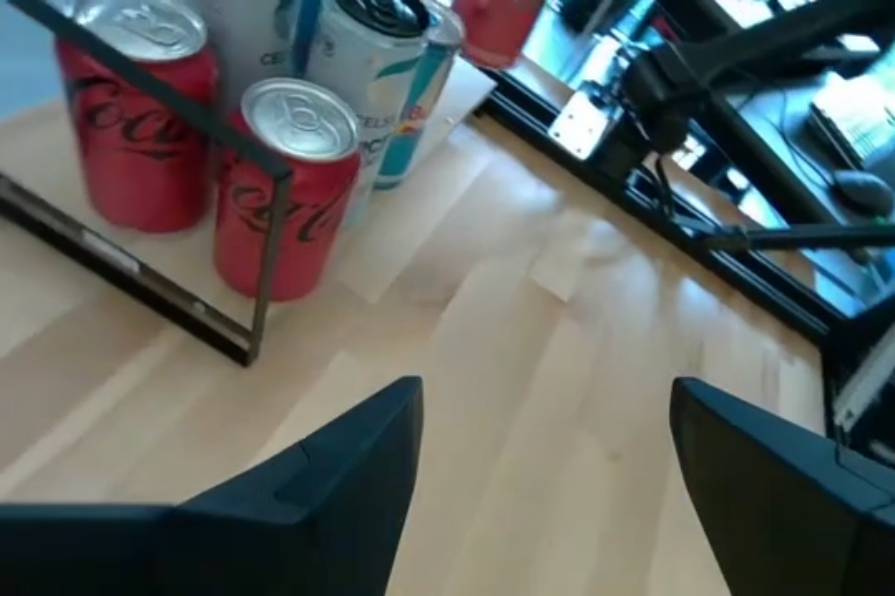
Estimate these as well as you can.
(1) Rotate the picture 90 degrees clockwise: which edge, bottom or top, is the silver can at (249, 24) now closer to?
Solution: top
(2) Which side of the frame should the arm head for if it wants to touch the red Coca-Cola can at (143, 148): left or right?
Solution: left
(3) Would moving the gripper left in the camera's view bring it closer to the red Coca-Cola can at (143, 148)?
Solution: yes
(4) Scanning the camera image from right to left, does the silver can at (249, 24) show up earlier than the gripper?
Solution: no
